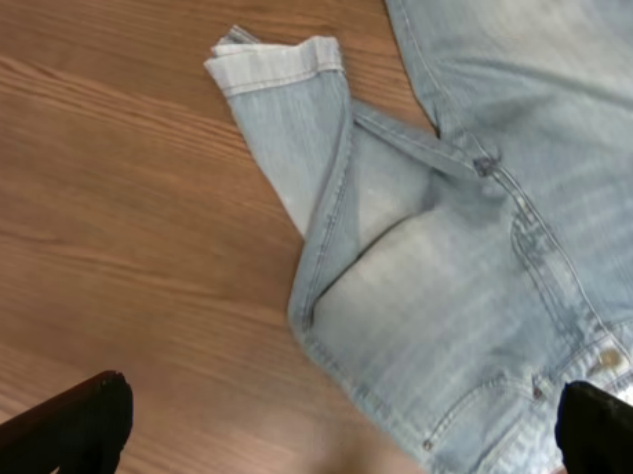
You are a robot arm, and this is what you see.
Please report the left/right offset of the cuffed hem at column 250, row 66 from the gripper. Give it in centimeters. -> 9.0 left
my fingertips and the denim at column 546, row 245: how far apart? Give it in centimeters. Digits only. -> 37.5
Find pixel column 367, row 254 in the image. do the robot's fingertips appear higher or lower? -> lower
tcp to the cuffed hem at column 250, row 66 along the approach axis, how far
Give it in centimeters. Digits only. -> 36.8
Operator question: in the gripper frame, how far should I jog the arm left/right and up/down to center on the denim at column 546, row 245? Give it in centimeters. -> 18.7 right, then 11.8 down
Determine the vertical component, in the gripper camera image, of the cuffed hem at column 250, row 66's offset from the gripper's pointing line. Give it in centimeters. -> 3.4 up
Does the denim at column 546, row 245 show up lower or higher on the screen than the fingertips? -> higher
